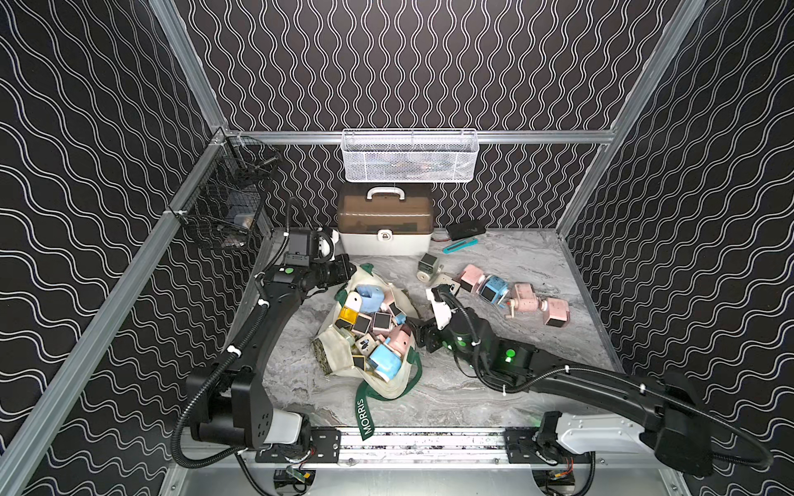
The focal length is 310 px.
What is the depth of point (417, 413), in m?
0.81
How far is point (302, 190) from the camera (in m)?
1.13
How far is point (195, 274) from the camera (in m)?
0.84
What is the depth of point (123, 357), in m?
0.61
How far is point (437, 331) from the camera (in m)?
0.65
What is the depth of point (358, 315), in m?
0.85
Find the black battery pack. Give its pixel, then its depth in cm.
(461, 230), 120.1 cm
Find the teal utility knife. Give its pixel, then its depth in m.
(456, 246), 1.161 m
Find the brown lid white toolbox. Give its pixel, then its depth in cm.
(372, 220), 109.4 cm
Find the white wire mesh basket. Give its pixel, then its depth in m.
(422, 153), 0.612 m
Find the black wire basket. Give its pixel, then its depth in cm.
(220, 207), 95.3 cm
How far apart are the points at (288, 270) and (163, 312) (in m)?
0.37
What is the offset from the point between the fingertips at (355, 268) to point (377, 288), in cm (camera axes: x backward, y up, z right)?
-7.4, -6.0, 5.5
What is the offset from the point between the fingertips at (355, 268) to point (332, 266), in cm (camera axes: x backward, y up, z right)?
11.0, 0.7, -3.9
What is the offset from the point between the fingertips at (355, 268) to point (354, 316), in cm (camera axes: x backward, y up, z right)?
0.6, -12.9, -0.2
